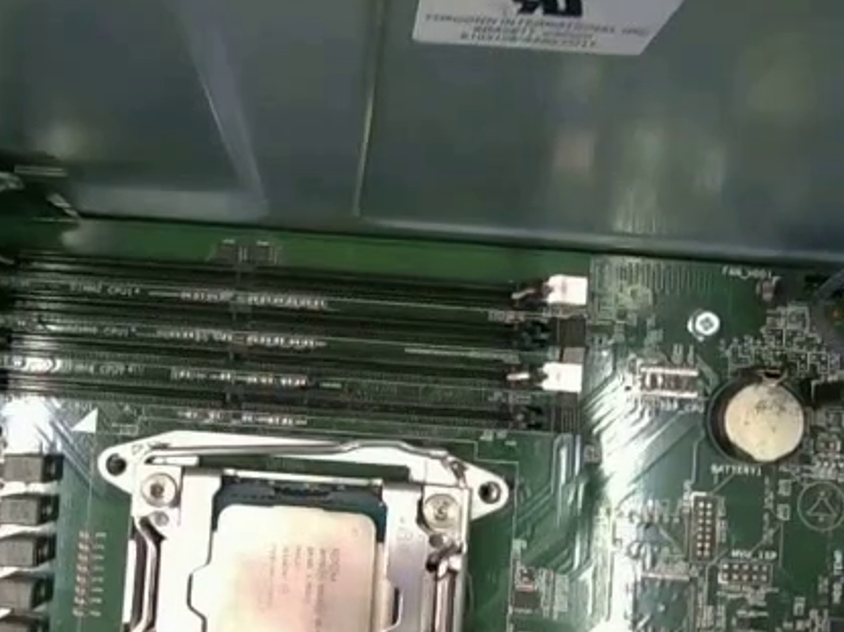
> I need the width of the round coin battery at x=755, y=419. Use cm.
2.4
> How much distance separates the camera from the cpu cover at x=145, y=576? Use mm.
198
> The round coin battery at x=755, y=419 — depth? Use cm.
19.8
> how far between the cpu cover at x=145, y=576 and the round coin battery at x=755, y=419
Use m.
0.155
